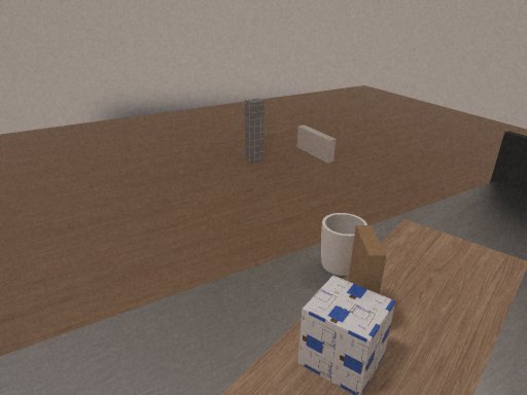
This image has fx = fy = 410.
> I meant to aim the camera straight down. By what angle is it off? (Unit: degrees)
About 63 deg
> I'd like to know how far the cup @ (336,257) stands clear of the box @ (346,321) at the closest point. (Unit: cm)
About 12.0 cm
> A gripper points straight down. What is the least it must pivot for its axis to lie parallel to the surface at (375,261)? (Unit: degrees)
About 0 deg
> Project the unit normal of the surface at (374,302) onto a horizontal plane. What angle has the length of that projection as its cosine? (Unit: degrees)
About 90 deg
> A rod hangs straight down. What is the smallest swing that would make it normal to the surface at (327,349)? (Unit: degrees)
About 90 deg
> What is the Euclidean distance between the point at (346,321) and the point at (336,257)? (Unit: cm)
About 21.4 cm
